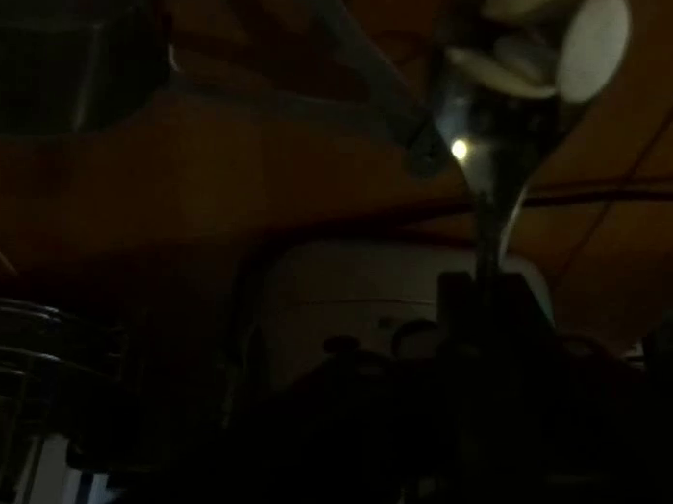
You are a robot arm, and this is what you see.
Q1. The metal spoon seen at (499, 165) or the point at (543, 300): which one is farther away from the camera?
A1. the point at (543, 300)

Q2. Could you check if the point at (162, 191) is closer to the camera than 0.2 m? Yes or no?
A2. no

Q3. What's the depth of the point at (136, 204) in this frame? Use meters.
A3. 0.335 m

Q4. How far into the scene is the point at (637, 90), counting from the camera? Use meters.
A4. 0.238 m

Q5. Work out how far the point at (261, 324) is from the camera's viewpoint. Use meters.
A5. 0.345 m

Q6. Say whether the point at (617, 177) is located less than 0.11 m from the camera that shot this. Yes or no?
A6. no

